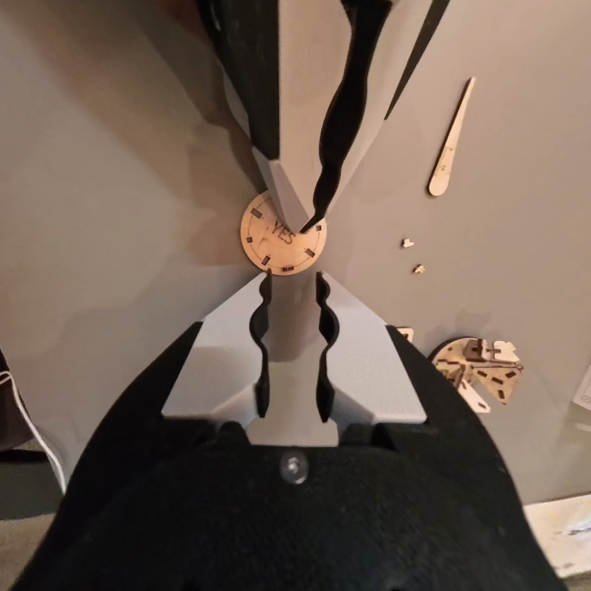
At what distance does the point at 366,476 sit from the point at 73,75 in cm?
19.5

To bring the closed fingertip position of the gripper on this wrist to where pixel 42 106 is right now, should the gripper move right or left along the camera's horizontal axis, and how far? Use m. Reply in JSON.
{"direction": "left", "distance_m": 0.122}

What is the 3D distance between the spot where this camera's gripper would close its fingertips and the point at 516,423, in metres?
0.281

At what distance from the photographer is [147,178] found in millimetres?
136

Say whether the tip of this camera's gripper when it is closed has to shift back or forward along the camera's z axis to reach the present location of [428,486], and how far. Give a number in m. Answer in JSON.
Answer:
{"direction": "back", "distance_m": 0.106}

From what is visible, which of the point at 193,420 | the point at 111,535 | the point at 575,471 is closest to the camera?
the point at 111,535

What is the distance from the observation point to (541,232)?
17.6 centimetres

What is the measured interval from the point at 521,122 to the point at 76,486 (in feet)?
0.817

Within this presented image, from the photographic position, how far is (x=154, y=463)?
5.4 cm

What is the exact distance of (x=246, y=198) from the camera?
0.478ft

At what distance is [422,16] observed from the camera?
0.080 m

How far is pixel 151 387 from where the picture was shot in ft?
0.228

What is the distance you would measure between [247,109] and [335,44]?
0.029 metres

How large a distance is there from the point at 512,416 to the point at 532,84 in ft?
0.892

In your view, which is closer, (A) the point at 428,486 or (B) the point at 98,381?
(A) the point at 428,486

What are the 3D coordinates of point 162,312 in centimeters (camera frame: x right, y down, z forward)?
(-8.8, 1.2, 16.4)

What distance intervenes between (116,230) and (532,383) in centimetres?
35.6

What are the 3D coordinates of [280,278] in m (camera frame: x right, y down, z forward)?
(-0.010, -0.011, 0.166)

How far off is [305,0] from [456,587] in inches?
4.52

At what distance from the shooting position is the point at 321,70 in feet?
0.234

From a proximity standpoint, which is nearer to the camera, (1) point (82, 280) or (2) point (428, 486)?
(2) point (428, 486)

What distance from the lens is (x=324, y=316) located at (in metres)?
0.106

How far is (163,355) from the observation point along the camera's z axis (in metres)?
0.080

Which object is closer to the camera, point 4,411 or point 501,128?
point 501,128

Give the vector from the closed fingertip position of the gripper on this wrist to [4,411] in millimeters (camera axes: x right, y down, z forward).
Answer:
(-233, 107, 46)

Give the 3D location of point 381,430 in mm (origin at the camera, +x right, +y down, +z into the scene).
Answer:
(22, 34, 63)

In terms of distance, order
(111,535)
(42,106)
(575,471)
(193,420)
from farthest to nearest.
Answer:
(575,471), (42,106), (193,420), (111,535)
